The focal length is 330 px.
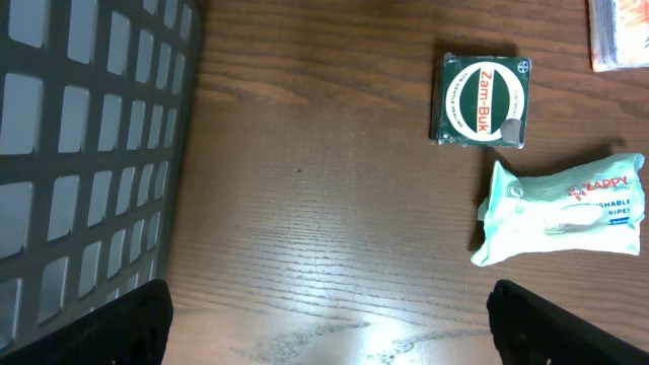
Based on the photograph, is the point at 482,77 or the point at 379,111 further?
the point at 379,111

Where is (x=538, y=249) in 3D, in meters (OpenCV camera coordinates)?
(0.156, 0.049, 0.239)

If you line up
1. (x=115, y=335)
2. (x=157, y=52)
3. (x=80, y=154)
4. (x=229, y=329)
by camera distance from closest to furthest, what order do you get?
(x=115, y=335) → (x=80, y=154) → (x=157, y=52) → (x=229, y=329)

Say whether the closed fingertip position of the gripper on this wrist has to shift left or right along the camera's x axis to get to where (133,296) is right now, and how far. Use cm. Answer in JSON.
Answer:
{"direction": "left", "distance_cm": 4.8}

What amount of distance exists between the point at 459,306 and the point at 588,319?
0.347 ft

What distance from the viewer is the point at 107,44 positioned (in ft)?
0.48

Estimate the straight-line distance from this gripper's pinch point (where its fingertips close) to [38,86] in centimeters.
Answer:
12.1

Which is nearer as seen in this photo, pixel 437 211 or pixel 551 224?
pixel 551 224

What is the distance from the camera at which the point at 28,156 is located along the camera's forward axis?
0.11m

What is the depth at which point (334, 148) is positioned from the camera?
0.27m

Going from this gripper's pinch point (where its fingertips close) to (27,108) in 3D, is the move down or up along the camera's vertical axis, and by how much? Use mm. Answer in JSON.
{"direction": "up", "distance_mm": 59}

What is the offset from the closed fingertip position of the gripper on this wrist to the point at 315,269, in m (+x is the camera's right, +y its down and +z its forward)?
(-0.008, 0.039, 0.184)

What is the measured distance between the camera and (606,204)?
223 mm

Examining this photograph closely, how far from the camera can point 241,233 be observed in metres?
0.28

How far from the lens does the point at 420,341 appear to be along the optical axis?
0.920 ft

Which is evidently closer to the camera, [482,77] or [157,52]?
[157,52]

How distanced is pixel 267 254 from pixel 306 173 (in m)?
0.08

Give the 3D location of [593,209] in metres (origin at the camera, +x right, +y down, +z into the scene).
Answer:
(0.184, 0.018, 0.224)

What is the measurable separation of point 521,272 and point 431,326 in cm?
8.7

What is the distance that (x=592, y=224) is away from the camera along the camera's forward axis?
0.23 metres

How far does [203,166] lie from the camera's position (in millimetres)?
276

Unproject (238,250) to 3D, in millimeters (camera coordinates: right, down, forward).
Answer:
(-75, 58, 282)

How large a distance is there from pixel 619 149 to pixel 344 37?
0.23 m

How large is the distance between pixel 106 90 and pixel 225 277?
18.4 centimetres

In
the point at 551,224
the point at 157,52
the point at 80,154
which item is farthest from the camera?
the point at 551,224

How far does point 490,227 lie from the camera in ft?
0.79

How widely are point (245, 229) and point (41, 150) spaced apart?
17.2 cm
